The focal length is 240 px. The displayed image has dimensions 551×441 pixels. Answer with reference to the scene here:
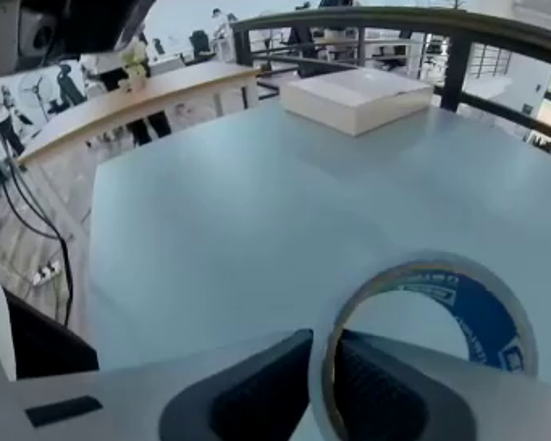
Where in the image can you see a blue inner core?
[490, 310]

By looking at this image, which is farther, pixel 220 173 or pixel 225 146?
pixel 225 146

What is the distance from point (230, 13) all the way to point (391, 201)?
672.0 cm

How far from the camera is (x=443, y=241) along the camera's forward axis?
0.228 meters

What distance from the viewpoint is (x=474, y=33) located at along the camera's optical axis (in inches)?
15.56

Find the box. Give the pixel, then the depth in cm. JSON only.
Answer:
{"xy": [359, 97], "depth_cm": 41.8}

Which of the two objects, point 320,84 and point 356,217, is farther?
point 320,84

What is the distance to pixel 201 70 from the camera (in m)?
1.343

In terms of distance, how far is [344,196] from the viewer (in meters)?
0.308

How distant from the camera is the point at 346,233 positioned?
10.32 inches

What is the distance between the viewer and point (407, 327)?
0.174 metres

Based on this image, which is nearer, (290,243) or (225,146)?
(290,243)

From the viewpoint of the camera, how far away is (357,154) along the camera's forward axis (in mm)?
381

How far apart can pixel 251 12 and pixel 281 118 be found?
6.268 metres

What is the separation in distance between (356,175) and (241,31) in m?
1.586

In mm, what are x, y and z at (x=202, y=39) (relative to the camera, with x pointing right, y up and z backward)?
(-1954, 4416, -5277)

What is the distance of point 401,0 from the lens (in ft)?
10.185

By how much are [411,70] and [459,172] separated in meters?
3.625

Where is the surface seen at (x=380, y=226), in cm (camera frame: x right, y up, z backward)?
(11.8, -0.8, -26.0)
